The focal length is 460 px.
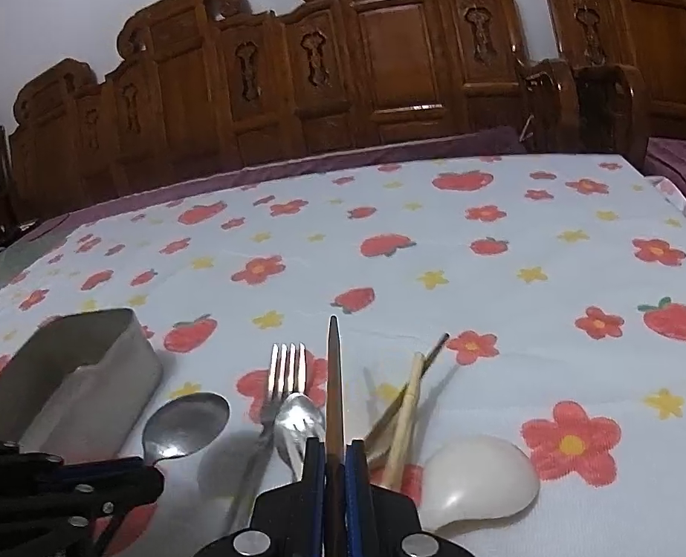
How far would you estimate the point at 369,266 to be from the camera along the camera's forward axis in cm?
41.2

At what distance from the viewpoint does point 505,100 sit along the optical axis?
1.151 m

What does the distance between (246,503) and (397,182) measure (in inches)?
18.87

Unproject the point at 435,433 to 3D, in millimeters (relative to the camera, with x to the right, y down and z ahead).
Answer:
(51, 83, 233)

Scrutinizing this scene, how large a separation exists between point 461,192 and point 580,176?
16.7 centimetres

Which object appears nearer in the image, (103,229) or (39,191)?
(103,229)

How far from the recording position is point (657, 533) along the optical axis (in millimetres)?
146

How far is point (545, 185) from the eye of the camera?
1.693ft

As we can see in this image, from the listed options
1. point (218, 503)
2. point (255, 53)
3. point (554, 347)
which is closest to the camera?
point (218, 503)

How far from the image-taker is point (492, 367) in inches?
10.55

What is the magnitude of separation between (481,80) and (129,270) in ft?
3.448

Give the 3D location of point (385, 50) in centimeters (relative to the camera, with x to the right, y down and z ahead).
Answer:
(12.3, -66.7, 120.8)

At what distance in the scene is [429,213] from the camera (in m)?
0.495

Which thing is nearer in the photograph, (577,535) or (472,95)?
(577,535)

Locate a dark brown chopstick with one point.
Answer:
(335,391)

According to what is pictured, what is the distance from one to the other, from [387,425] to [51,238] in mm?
950

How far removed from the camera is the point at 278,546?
0.071 metres

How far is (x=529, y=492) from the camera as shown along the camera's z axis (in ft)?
0.570
